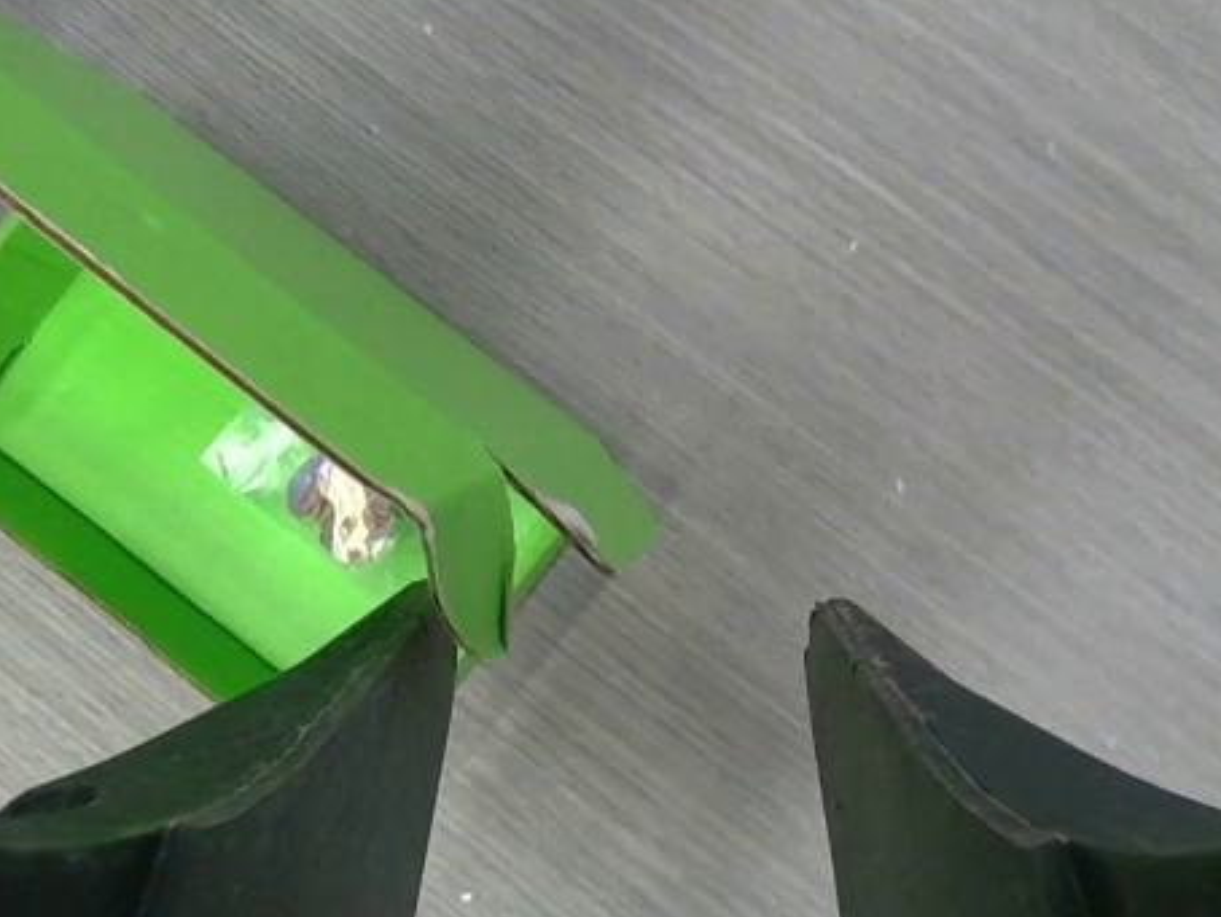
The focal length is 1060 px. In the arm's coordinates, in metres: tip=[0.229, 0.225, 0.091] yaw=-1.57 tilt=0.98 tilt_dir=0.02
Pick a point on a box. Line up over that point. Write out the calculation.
Box: pixel (162, 380)
Going straight down, the gripper lands at: (645, 608)
Offset right in the picture ≈ -0.106 m
Offset up in the picture ≈ 0.048 m
Picture right, in the arm's axes = (cos(yaw), sin(yaw)) = (cos(-1.57), sin(-1.57)) = (0.001, -1.000)
Picture up, in the arm's axes = (-sin(yaw), cos(yaw)) = (1.000, 0.001)
Move = offset right × picture right + offset up × picture up = -0.106 × (0.001, -1.000) + 0.048 × (1.000, 0.001) = (0.048, 0.106) m
New position = tip + move = (0.229, 0.225) + (0.048, 0.106) = (0.277, 0.331) m
Distance to move = √(0.048² + 0.106²) = 0.116 m
Lined up to begin with (within 0.02 m)? 0.116 ≥ 0.02, so no
